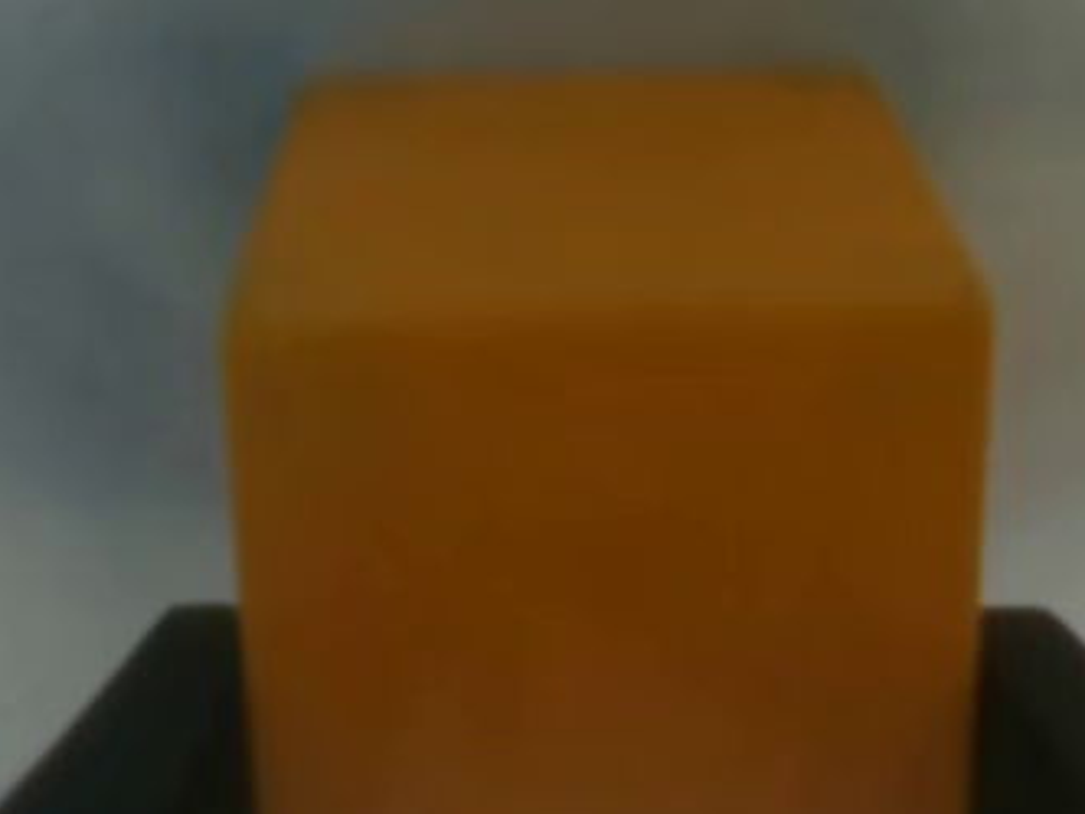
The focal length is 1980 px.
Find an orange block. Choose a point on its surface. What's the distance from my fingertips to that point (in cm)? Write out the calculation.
Where the fingertips would meet: pixel (637, 675), depth ≈ 12.4 cm
Orange block: pixel (599, 475), depth ≈ 10.5 cm
Ahead = object depth - fingertip depth = 10.5 - 12.4 = -1.9 cm
Right of the fingertips ≈ -0.3 cm
Down from the fingertips ≈ -1.5 cm
Distance = √(ahead² + right² + down²) = √((-1.9)² + (-0.3)² + (-1.5)²) = 2.4 cm
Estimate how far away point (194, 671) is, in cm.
10.8
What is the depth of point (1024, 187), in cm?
14.6
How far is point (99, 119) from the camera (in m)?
0.14
